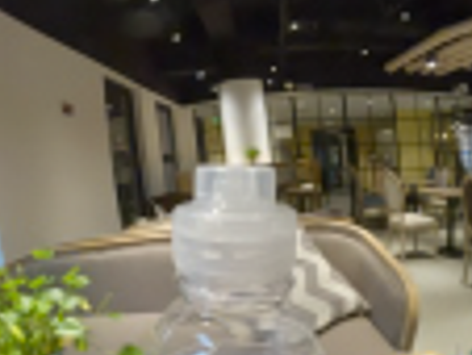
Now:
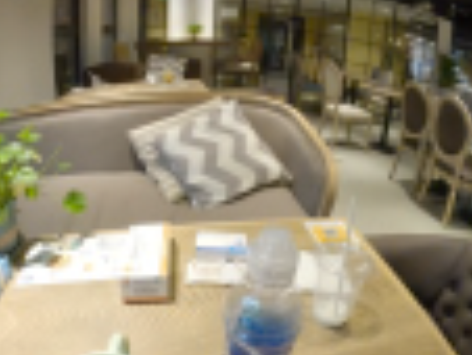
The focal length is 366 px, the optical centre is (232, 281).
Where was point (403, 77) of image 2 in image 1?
[457, 172]
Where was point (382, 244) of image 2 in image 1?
out of view
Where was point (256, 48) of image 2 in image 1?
[315, 167]
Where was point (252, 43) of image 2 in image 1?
[310, 163]
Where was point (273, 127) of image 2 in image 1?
[344, 252]
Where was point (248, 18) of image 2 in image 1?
[302, 136]
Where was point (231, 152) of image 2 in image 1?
[304, 285]
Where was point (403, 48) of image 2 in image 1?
[450, 140]
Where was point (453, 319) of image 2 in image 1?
out of view
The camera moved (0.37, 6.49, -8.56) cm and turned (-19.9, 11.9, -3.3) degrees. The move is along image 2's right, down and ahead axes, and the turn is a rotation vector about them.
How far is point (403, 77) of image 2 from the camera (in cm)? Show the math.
In image 1: (457, 172)
Lens distortion: too large to triangulate
Depth ≈ 532.9 cm
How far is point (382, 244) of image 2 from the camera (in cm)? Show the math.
In image 1: out of view, so can't triangulate
Depth ≈ 92.8 cm
